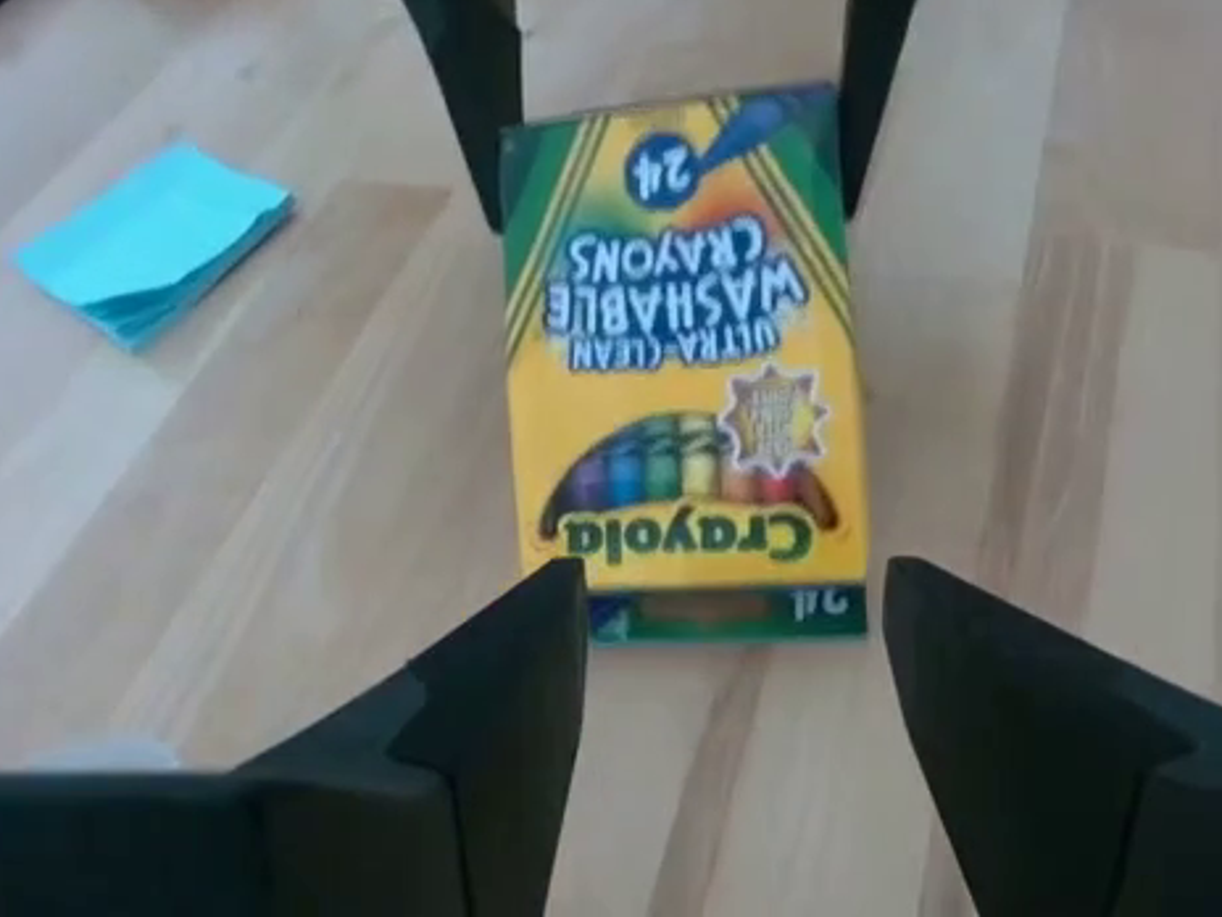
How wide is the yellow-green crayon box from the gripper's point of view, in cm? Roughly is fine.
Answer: 7
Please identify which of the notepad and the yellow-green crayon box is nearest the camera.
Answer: yellow-green crayon box
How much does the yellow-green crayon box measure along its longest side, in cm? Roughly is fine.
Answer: 11
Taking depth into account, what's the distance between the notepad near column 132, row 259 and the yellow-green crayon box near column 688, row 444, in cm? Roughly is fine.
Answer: 24
